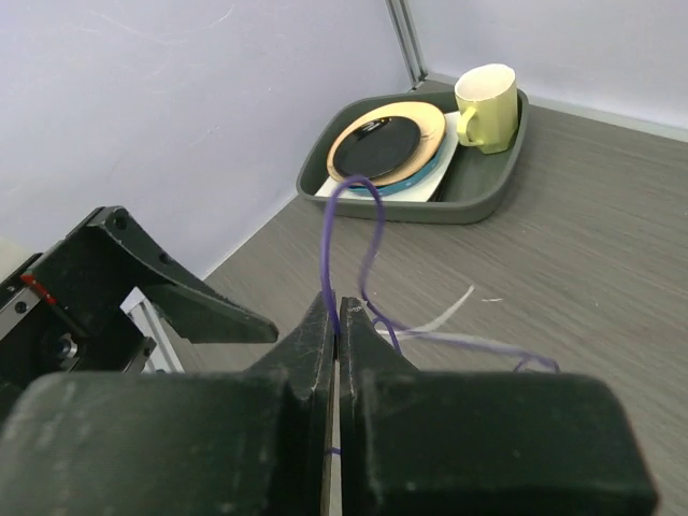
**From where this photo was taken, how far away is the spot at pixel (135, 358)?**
About 26.2 cm from the camera.

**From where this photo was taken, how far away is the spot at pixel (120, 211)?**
It's 24.0 cm away.

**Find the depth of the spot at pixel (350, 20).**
The camera is 76.9 cm from the spot at pixel (350, 20).

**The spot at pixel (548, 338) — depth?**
It's 46.5 cm away.

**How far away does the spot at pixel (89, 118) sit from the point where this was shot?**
The spot at pixel (89, 118) sits about 59.9 cm away.

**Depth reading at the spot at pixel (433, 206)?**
Around 57.4 cm.

